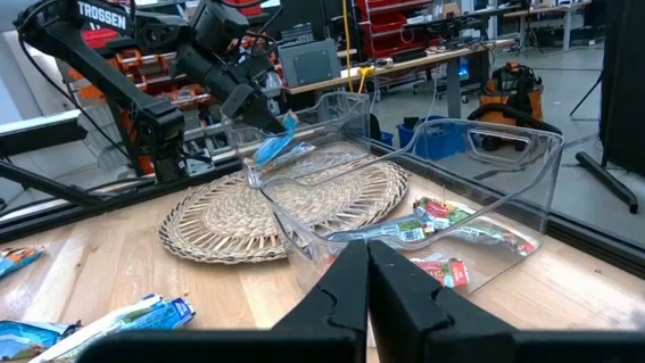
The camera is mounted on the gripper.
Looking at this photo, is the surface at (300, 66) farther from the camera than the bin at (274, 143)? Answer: Yes
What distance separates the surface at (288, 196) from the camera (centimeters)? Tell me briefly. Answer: Seen from the camera, the surface at (288, 196) lies at a depth of 57.7 centimeters.
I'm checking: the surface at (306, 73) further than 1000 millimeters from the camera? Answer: Yes
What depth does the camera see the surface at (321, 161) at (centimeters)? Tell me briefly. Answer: The range from the camera to the surface at (321, 161) is 69.7 centimeters.
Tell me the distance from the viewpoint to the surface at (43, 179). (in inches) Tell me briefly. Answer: From the lens, the surface at (43, 179) is about 25.5 inches away.
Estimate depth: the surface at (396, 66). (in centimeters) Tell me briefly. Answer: The camera sees the surface at (396, 66) at a depth of 268.8 centimeters.
